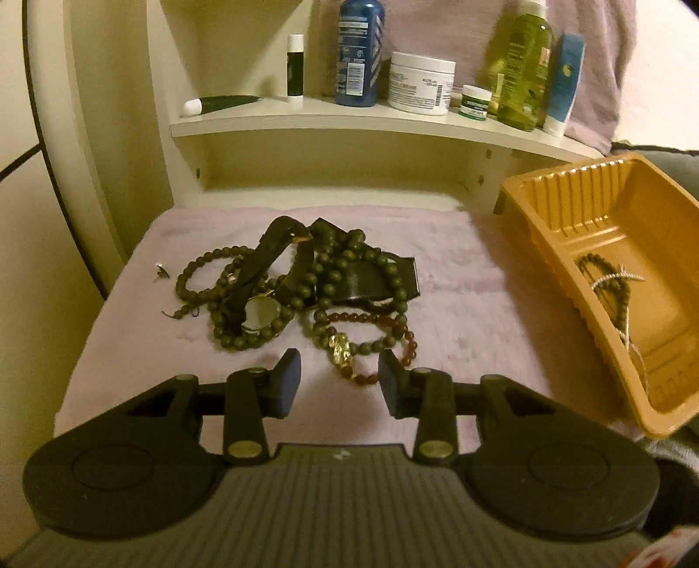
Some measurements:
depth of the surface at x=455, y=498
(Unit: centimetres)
4.5 cm
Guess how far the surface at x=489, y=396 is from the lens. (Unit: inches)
3.1 in
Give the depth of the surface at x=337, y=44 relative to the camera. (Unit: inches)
10.1 in
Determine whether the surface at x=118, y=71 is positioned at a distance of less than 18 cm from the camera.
No
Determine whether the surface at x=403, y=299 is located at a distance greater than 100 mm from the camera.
Yes
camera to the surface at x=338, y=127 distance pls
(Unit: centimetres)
25.2 cm
